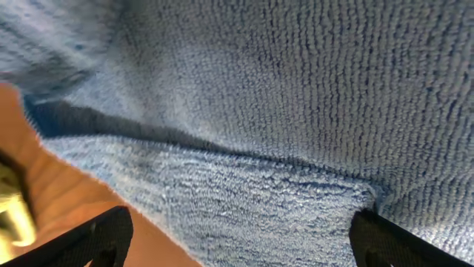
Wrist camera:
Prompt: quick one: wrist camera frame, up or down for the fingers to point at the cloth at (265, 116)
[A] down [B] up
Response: B

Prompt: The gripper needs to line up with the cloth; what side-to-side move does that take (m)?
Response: 0.010 m to the right

